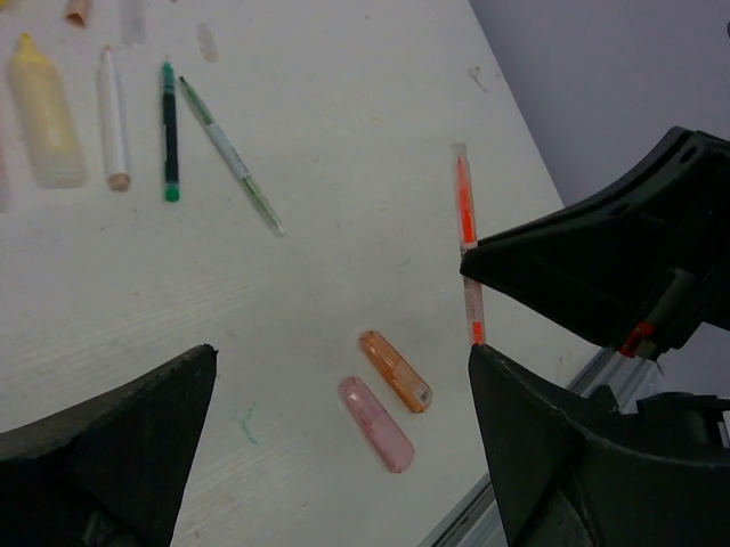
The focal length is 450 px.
Q: How far does the camera sit from the thin green pen at pixel (199,107)?
A: 34.5 cm
Q: Does a 1 cm opening suffice to grasp the chunky orange highlighter across its width? Return a boolean.
A: false
Q: The chunky orange highlighter vs the white pen at pixel (115,145), which is nearer the lens?
A: the white pen
Q: How long is the chunky orange highlighter?
A: 8.4 cm
Q: Of the thin orange pen at pixel (464,245) and the dark green pen at pixel (168,74), which sits deeper in the scene?
A: the dark green pen
Q: Let me check the distance from the thin green pen at pixel (199,107) to the dark green pen at pixel (168,74).
A: 3.1 cm
Q: Straight-line distance, the thin orange pen at pixel (464,245) to the chunky orange highlighter at pixel (414,392)?
A: 17.9 cm
